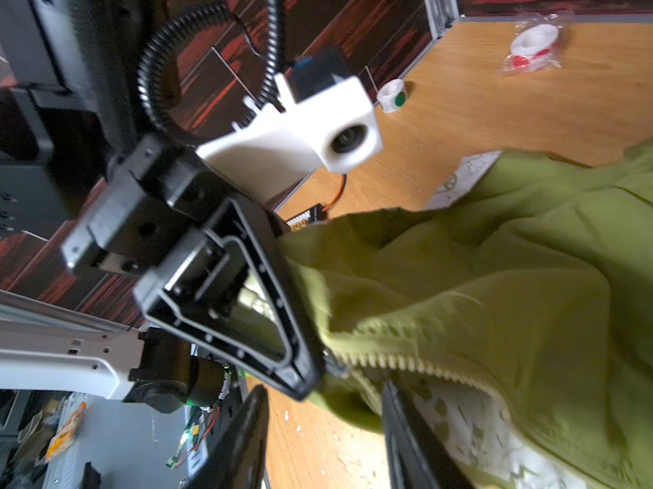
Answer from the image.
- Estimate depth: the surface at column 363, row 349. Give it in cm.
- Its depth is about 10.0cm.
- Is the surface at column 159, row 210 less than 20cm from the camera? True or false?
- true
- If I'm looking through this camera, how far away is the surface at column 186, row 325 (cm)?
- The depth is 11.7cm.
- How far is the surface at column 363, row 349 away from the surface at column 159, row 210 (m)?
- Best guess: 0.093m.
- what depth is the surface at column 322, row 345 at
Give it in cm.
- Somewhere near 10.4cm.
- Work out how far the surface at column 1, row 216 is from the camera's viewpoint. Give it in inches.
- Depth: 5.5in.
